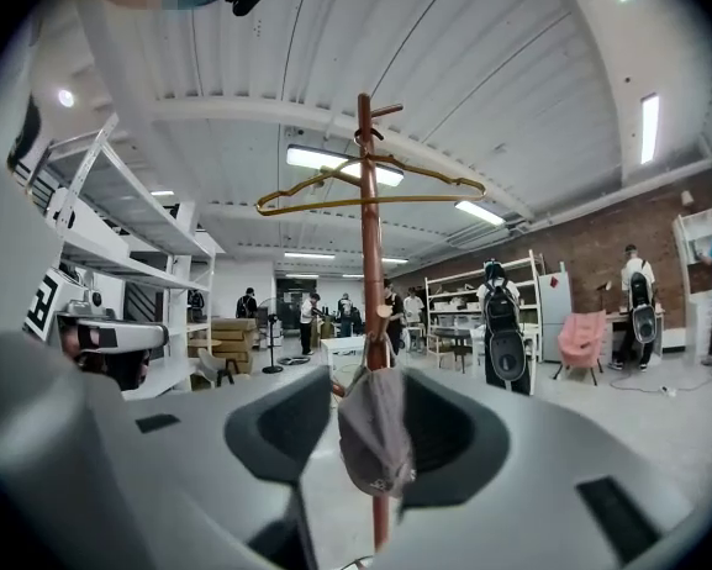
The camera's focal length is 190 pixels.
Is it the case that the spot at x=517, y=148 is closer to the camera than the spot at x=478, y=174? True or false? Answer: True
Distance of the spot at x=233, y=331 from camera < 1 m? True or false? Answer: False
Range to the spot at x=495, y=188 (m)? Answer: 2.15 m
